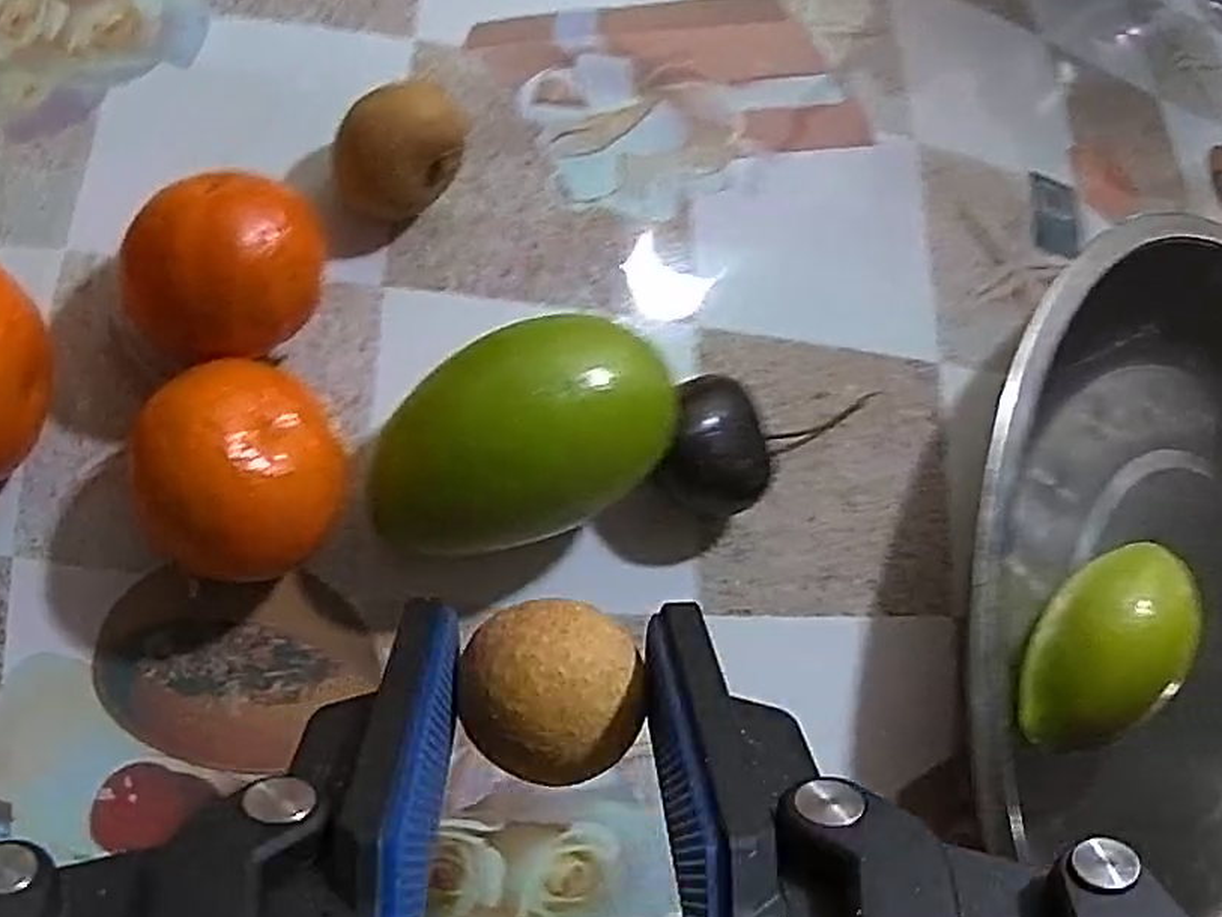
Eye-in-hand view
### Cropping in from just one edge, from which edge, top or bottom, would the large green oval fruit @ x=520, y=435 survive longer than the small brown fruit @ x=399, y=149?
top

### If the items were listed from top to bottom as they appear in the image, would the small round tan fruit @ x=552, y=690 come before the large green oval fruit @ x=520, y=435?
no

